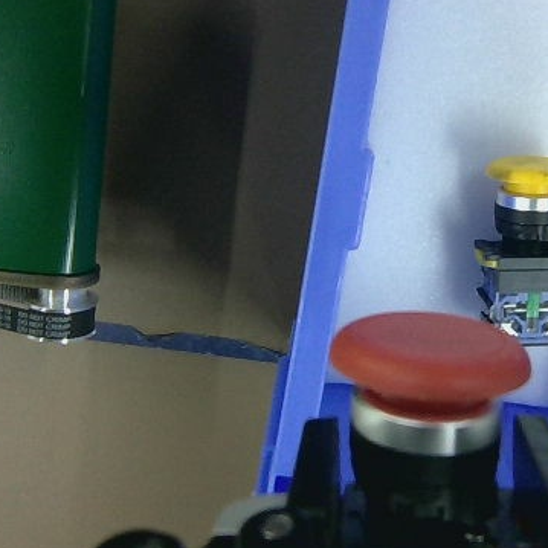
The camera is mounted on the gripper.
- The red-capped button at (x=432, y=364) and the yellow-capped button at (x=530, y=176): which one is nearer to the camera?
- The red-capped button
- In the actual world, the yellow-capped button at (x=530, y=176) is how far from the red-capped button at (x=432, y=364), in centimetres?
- 16.2 cm
